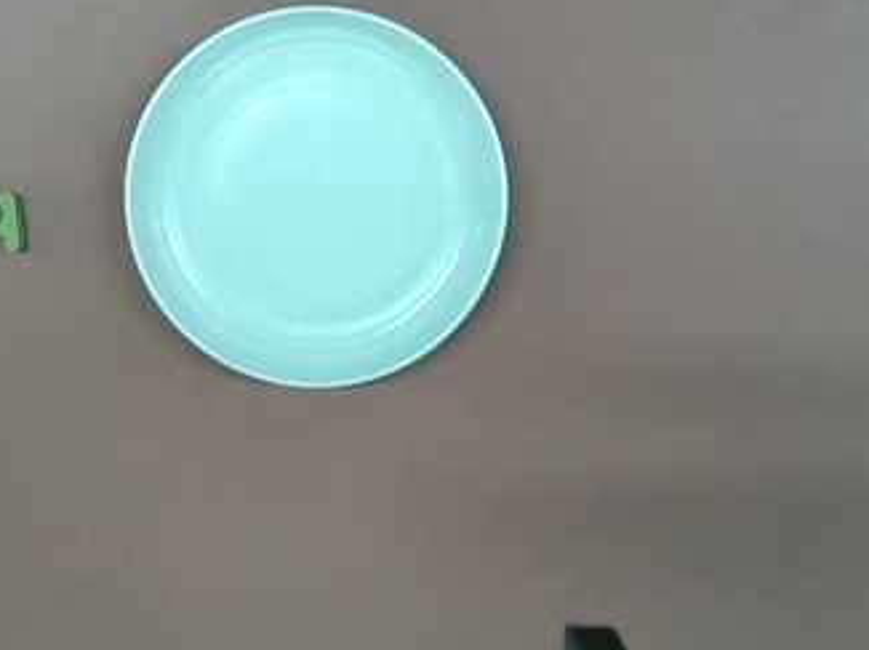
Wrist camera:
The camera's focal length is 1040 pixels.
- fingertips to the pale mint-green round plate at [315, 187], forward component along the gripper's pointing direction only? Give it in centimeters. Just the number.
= 40.2
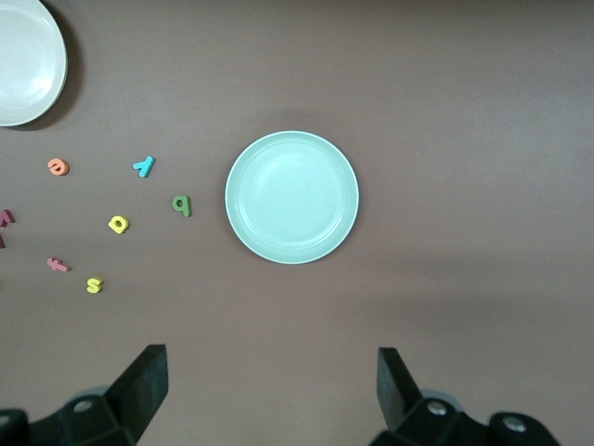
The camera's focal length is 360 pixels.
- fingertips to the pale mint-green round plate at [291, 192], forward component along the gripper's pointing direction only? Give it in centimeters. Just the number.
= 40.2
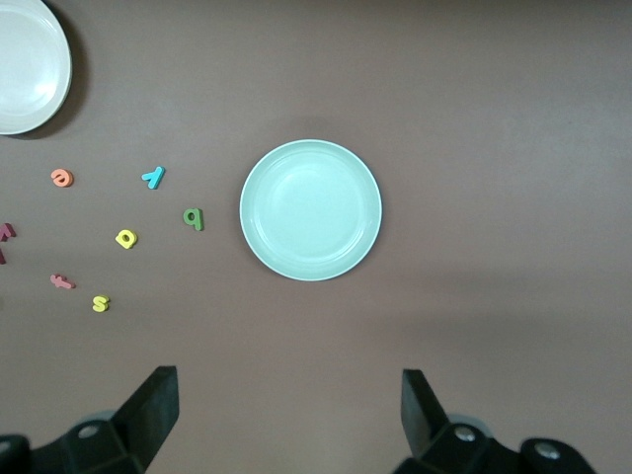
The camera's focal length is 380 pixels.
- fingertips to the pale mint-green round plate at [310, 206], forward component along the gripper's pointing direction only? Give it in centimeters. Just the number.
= 40.2
